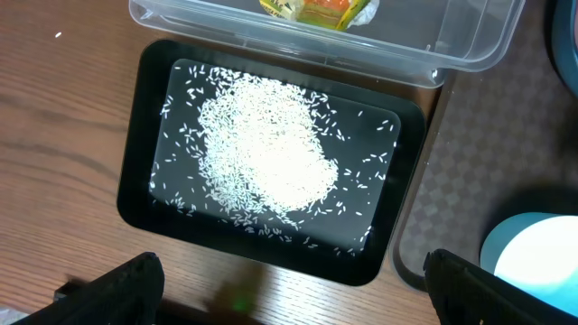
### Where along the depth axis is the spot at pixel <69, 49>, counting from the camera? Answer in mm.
315 millimetres

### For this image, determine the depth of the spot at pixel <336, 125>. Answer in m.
0.305 metres

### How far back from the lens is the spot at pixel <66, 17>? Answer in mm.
312 millimetres

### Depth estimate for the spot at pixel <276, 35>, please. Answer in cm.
26.9 centimetres

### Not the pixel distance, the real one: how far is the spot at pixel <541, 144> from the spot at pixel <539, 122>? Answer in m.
0.023 metres

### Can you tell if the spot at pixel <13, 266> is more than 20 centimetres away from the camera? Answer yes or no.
yes

